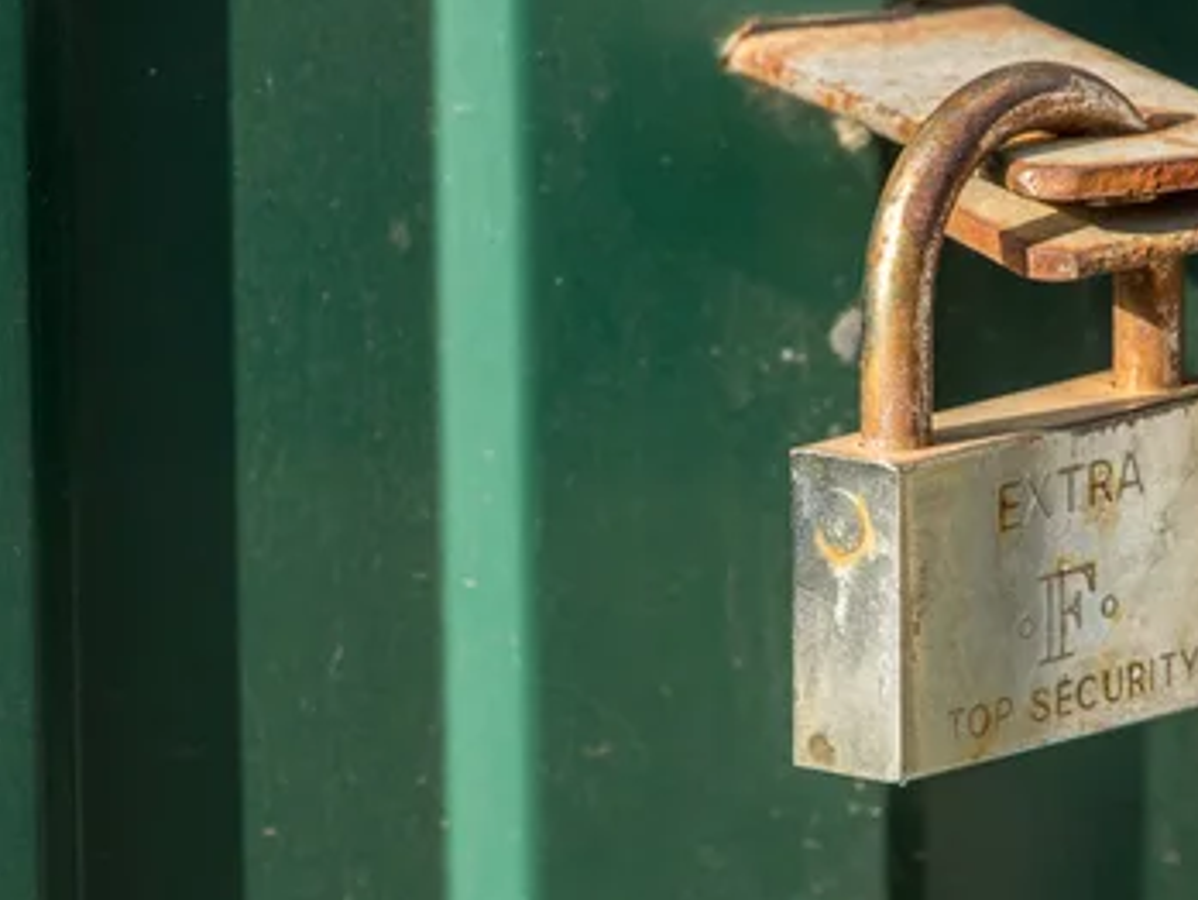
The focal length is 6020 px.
Teleop here, how wide is the padlock shackle so I can set the jaws, in centimeters? A rough figure will do.
4

how far away is the rusty padlock at pixel 1010,503 from the camera in this shot
Use centimeters. A rough figure will do.
77

